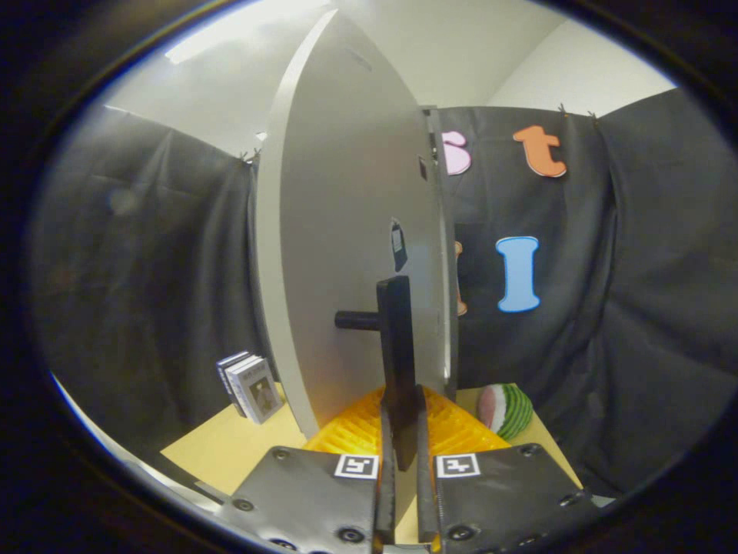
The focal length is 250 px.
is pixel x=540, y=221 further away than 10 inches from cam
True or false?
true
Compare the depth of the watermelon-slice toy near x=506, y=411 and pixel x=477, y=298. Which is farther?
pixel x=477, y=298
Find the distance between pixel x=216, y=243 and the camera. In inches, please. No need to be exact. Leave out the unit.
38
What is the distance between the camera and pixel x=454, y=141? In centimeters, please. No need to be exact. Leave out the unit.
81
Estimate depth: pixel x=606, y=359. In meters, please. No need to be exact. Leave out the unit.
0.60
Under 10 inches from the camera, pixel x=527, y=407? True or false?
false
